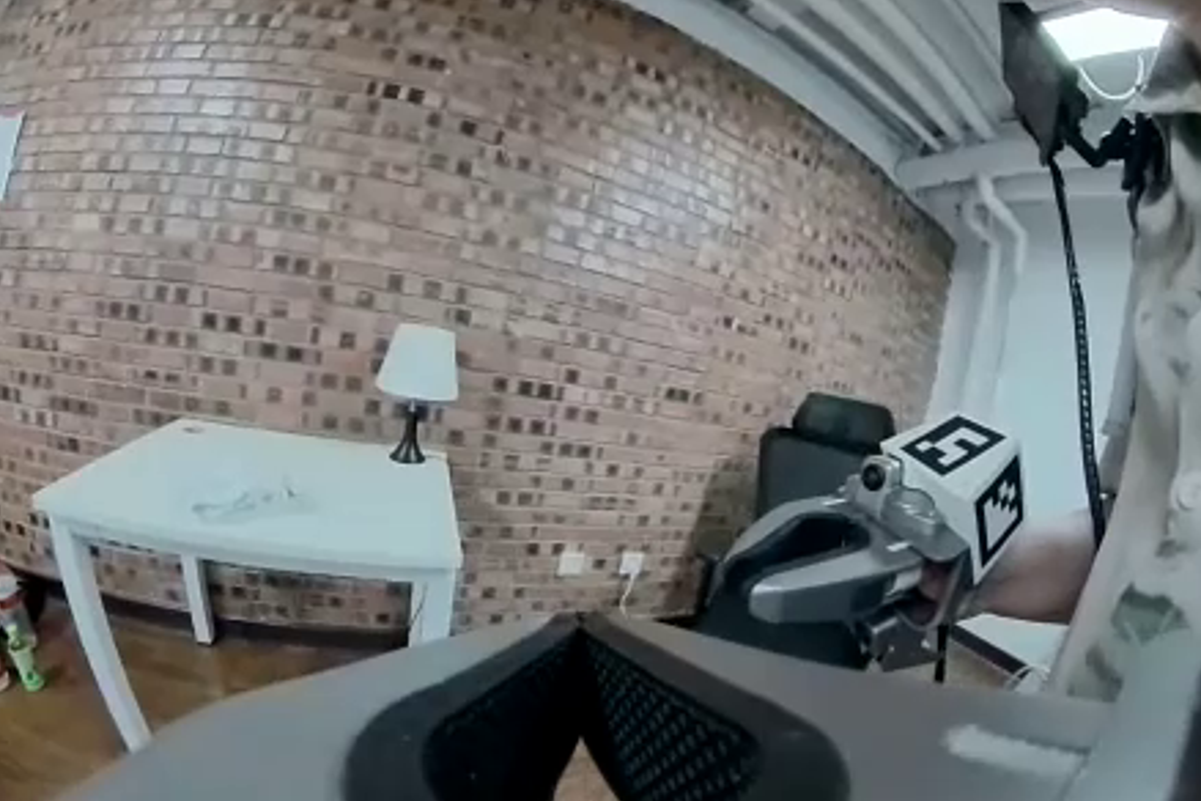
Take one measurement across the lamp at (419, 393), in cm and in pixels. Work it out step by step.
Actual size ≈ 17.4 cm
Endpoints: (385, 393), (456, 393)
Size in the image = 456 − 385 = 71 px
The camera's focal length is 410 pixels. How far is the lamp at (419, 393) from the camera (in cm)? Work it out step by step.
Depth = focal length × actual size / size in the image = 410 × 17.4 / 71 = 100.5 cm
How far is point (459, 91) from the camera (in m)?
0.980
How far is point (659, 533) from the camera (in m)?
1.524
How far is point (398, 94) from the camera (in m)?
0.931
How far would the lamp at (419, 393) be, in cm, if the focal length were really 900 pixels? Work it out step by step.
Depth = focal length × actual size / size in the image = 900 × 17.4 / 71 = 220.6 cm
